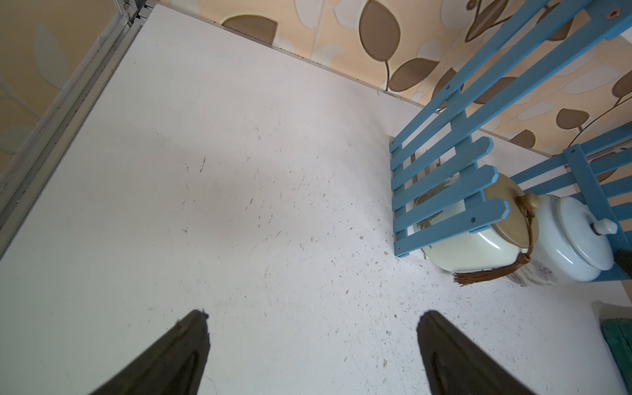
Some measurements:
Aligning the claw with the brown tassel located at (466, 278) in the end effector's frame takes 23 cm to the right and 17 cm down.
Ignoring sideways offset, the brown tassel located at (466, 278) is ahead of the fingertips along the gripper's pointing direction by 18 cm.
